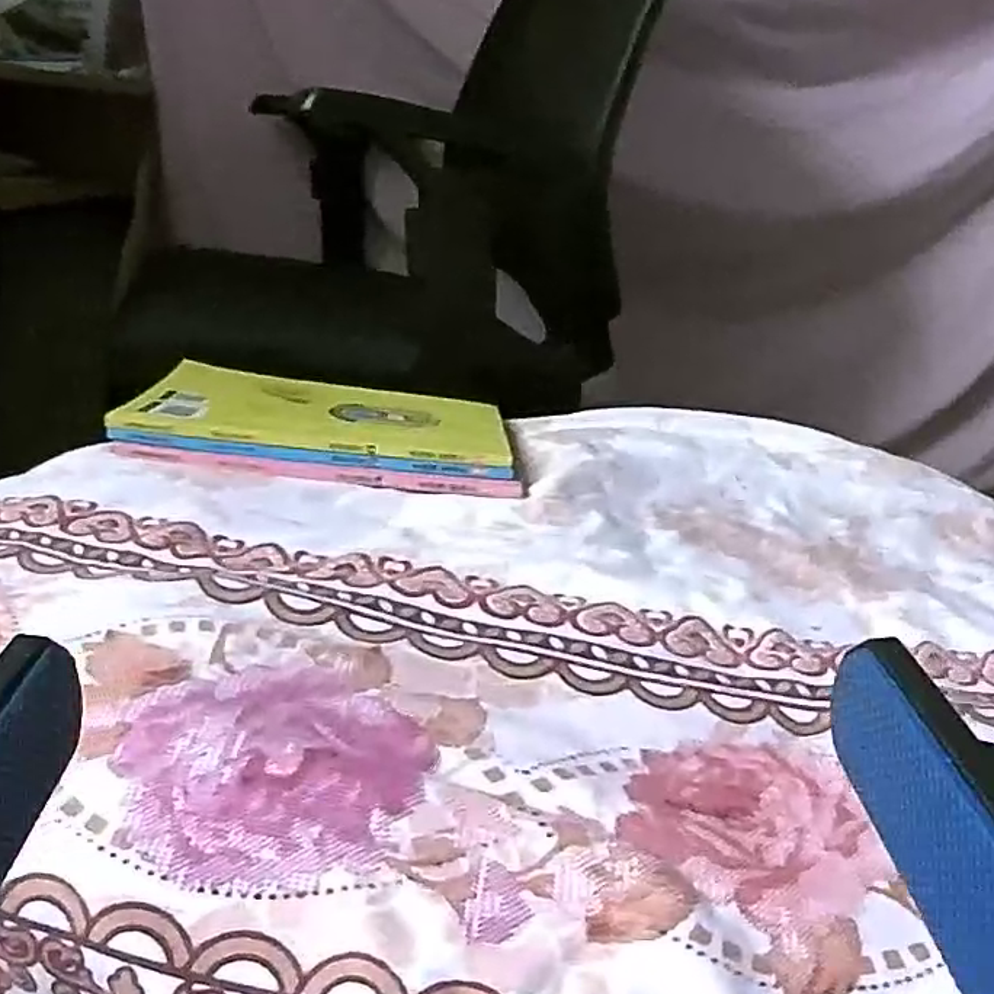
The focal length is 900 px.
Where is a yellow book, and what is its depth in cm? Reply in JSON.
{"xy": [204, 409], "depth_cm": 46.7}
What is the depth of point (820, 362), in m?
1.234
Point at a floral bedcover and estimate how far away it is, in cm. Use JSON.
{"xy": [454, 920], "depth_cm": 17.0}
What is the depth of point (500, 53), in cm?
102.3
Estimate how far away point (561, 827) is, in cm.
20.1
